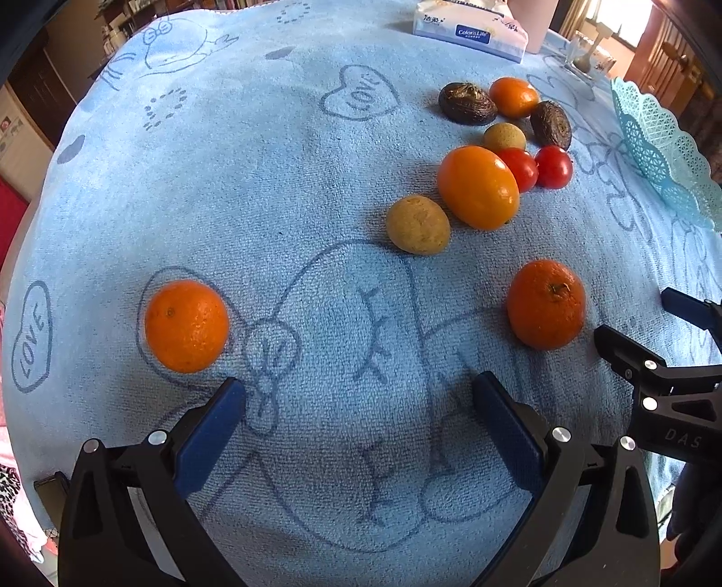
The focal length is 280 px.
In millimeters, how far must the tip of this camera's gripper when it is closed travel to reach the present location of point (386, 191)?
90

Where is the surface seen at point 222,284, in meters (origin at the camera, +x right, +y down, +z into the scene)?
(-0.065, -0.006, 0.122)

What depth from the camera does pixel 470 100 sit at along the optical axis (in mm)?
135

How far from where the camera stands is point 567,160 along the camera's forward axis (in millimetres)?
118

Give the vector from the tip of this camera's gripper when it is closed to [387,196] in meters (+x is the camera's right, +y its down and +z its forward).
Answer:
(0.015, -0.086, 0.003)

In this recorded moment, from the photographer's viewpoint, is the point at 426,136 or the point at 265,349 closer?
the point at 265,349

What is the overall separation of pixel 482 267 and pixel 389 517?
0.118 meters

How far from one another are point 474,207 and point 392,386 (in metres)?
0.083

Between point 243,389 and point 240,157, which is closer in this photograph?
point 243,389

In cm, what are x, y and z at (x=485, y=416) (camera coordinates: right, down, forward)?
(4.9, 4.6, 9.2)

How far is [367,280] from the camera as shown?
0.121 metres

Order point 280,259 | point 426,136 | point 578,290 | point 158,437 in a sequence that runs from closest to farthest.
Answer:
point 158,437
point 578,290
point 280,259
point 426,136

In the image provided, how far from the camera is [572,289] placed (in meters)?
0.086

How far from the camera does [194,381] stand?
0.106m

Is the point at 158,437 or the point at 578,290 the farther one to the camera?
the point at 578,290

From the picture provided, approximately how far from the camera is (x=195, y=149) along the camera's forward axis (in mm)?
149

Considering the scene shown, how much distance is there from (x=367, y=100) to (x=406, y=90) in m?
0.034

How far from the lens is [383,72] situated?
6.66 inches

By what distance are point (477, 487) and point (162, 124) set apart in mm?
322

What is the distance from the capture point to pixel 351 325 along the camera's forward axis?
0.374 ft

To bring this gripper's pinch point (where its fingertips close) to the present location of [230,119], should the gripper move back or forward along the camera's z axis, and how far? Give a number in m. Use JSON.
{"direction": "forward", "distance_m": 0.026}

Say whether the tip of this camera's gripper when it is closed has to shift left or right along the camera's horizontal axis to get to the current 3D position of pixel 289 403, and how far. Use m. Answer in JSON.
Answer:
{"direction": "left", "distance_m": 0.027}

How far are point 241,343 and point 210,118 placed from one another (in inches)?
6.89

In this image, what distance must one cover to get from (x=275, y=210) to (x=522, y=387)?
145 millimetres

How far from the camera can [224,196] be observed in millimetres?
136

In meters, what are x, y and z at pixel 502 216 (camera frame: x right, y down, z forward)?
(0.064, -0.036, 0.109)

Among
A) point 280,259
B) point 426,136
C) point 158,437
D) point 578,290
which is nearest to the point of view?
point 158,437
